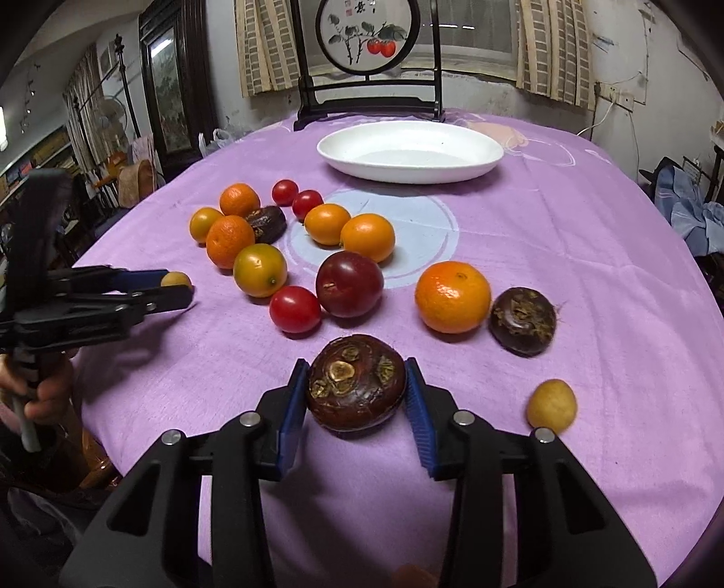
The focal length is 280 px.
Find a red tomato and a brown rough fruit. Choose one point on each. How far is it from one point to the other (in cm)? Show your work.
Red tomato: pixel (295, 311), depth ~ 15.4 cm
Brown rough fruit: pixel (355, 391), depth ~ 9.4 cm
Gap across the image ~ 4.2 cm
Depth gap = 15.4 - 9.4 = 6.0 cm
Total distance = sqrt(gap across the image**2 + depth gap**2) = sqrt(4.2**2 + 6.0**2) = 7.3 cm
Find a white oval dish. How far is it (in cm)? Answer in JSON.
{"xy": [396, 152], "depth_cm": 37.8}
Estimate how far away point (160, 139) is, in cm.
133.9
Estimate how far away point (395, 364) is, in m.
0.105
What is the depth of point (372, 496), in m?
0.095
